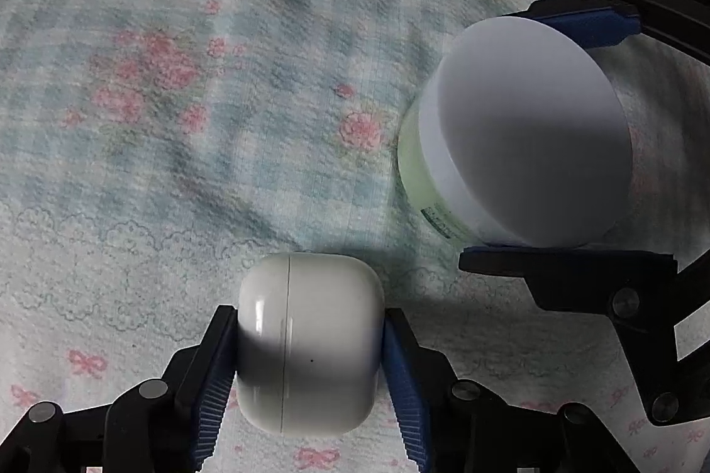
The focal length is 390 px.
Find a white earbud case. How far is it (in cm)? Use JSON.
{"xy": [309, 341], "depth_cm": 9.9}
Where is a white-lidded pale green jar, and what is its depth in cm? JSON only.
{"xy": [525, 136], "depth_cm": 8.6}
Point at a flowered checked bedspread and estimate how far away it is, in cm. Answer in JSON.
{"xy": [121, 117], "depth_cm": 12.2}
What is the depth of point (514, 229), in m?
0.086
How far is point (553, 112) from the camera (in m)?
0.086
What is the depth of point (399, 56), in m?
0.132
